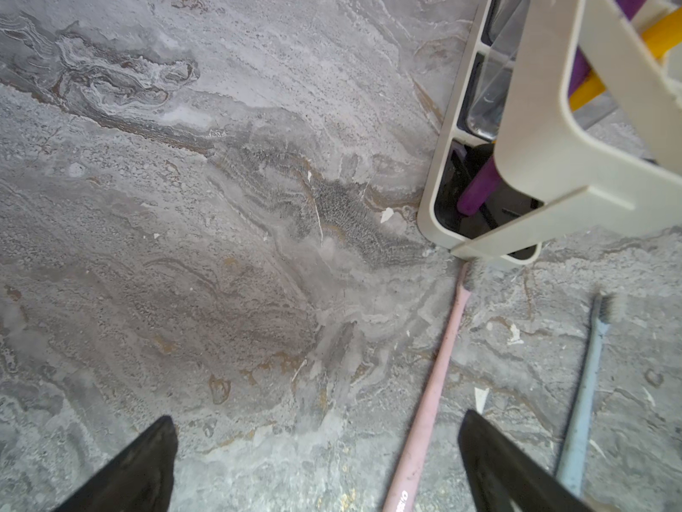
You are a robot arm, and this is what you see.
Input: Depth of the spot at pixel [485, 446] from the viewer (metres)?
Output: 0.082
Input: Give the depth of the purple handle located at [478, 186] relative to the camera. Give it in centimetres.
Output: 18.9
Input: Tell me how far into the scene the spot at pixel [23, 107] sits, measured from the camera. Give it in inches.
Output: 7.2
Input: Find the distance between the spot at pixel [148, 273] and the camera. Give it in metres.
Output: 0.175
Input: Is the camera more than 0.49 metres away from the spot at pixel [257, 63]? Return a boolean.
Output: false
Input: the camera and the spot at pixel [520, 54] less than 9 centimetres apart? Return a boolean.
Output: false
